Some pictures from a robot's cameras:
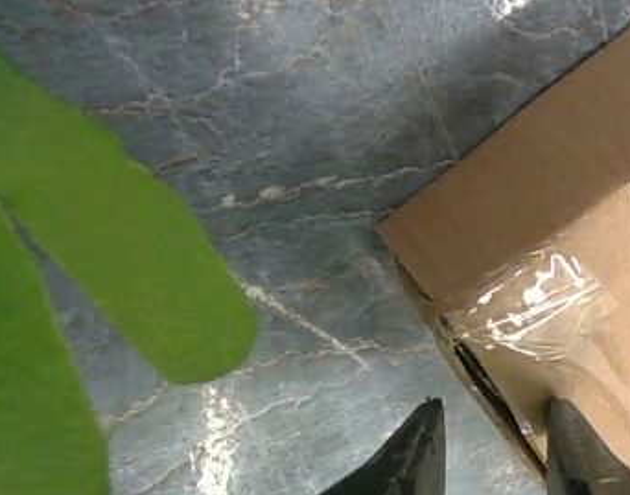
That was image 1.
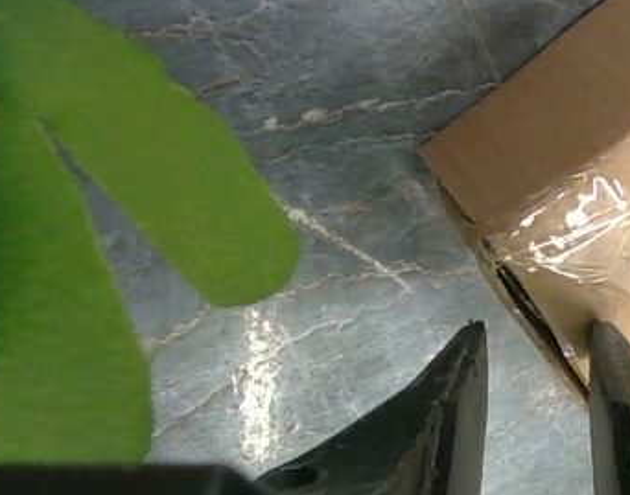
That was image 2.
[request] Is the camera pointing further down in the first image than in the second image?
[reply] no
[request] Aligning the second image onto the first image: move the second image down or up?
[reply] down
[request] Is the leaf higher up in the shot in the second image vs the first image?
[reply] yes
